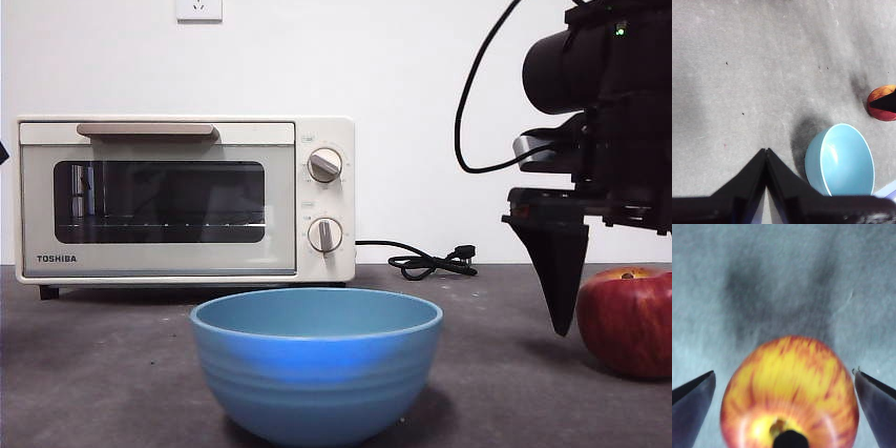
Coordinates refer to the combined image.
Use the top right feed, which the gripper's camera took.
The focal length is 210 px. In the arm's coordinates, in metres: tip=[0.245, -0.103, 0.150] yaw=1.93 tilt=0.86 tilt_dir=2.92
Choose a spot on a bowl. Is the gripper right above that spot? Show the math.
Bowl: at (841, 161)
Spot straight below the gripper: (697, 174)
Offset right in the picture ≈ 0.239 m
Offset up in the picture ≈ 0.025 m
Picture right, in the arm's axes = (cos(yaw), sin(yaw)) = (cos(1.93), sin(1.93)) = (-0.352, 0.936)
Picture up, in the arm's axes = (-sin(yaw), cos(yaw)) = (-0.936, -0.352)
Move = offset right × picture right + offset up × picture up = 0.239 × (-0.352, 0.936) + 0.025 × (-0.936, -0.352) = (-0.108, 0.215) m
New position = tip + move = (0.245, -0.103) + (-0.108, 0.215) = (0.137, 0.112) m
Distance to move = √((-0.108)² + 0.215²) = 0.241 m
Lined up (within 0.02 m)? 0.241 ≥ 0.02, so no
